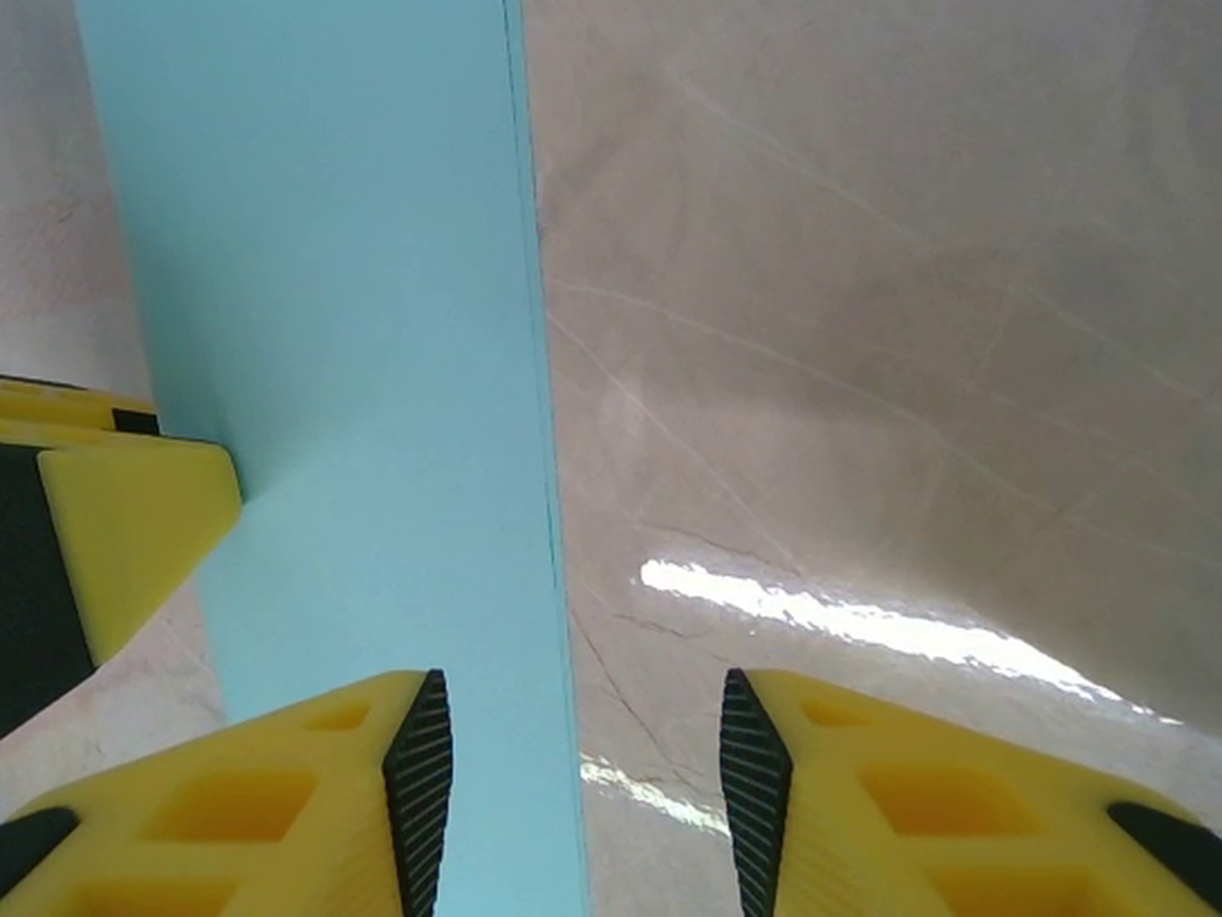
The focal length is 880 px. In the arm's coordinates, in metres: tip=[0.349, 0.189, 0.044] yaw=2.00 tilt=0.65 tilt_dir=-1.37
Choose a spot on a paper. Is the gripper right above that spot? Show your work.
Paper: pixel (308, 75)
Going straight down, the gripper lands at: (730, 579)
Error right in the picture ~ -0.075 m
Error up in the picture ~ 0.066 m
Picture right, in the arm's axes = (cos(yaw), sin(yaw)) = (cos(2.00), sin(2.00)) = (-0.416, 0.909)
Picture up, in the arm's axes = (-sin(yaw), cos(yaw)) = (-0.909, -0.416)
Move = error right * picture right + error up * picture up = -0.075 * (-0.416, 0.909) + 0.066 * (-0.909, -0.416) = (-0.029, -0.096) m
Target = tip + move = (0.349, 0.189) + (-0.029, -0.096) = (0.320, 0.093) m
Length of the move = sqrt((-0.029)**2 + (-0.096)**2) = 0.100 m
Lined up (within 0.02 m)? 0.100 >= 0.02, so no
